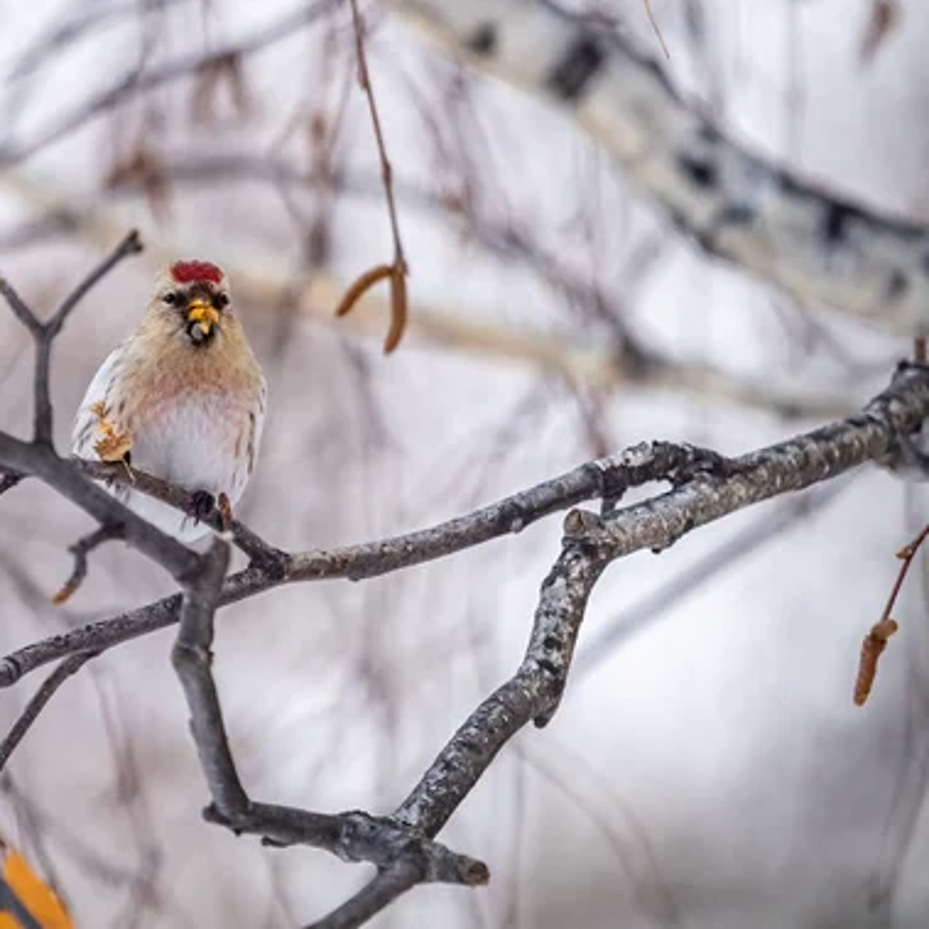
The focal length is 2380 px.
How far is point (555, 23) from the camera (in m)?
0.900
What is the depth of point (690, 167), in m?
0.894
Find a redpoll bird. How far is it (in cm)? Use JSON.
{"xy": [180, 400], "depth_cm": 80.8}
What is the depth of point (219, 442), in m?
0.809
